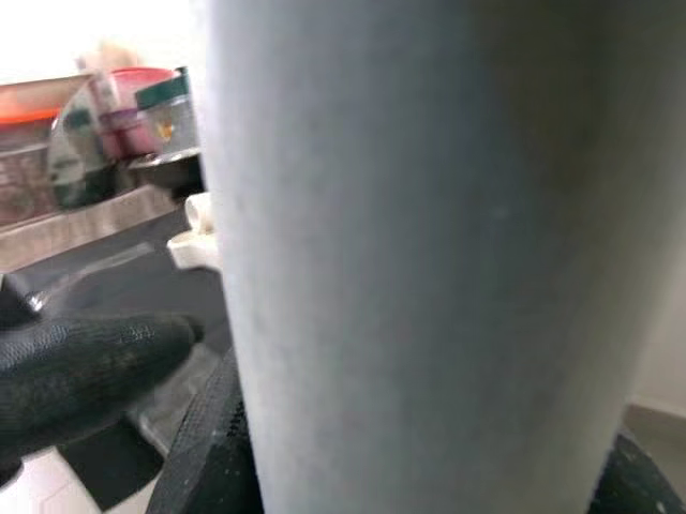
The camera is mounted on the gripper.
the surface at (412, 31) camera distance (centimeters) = 4
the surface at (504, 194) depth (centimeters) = 5
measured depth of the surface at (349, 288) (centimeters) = 5
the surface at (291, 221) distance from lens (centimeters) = 5
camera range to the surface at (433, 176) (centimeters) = 5
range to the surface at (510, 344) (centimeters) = 5
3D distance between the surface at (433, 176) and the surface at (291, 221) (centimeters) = 2
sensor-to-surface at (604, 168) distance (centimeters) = 5
